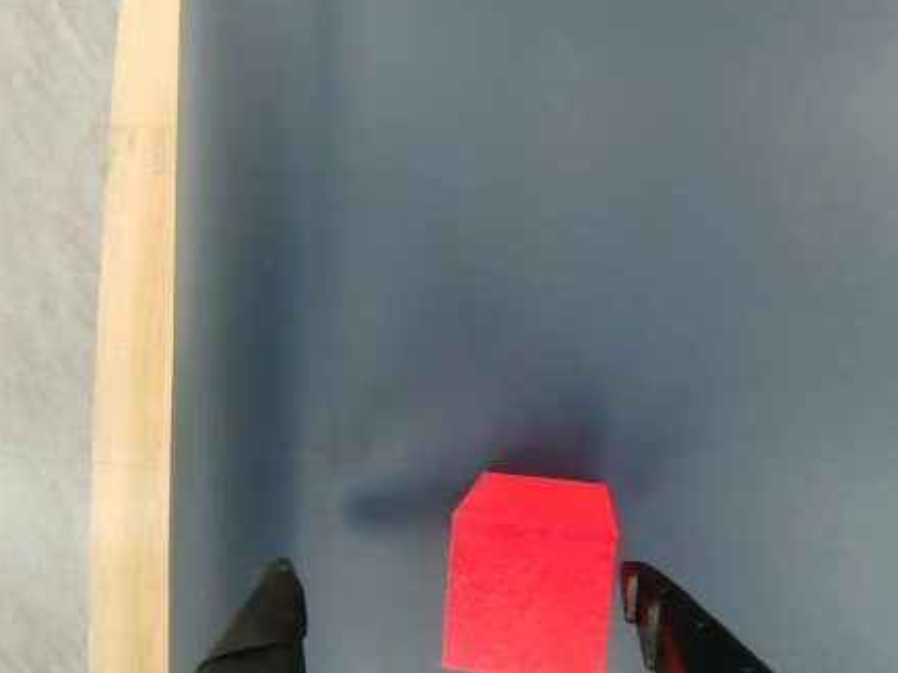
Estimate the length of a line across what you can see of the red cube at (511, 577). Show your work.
Actual size ≈ 3.6 cm
Endpoints: (448, 572), (611, 587)
Apparent size = √((611 − 448)² + (587 − 572)²) = 164 px
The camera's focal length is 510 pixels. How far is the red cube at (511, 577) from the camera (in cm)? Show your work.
Distance = focal length × actual size ÷ apparent size = 510 × 3.6 ÷ 164 = 11.2 cm
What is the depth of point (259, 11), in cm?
14.3
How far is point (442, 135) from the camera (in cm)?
14.6
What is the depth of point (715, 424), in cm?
15.1
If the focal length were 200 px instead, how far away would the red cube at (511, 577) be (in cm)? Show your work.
Distance = focal length × actual size ÷ apparent size = 200 × 3.6 ÷ 164 = 4.4 cm
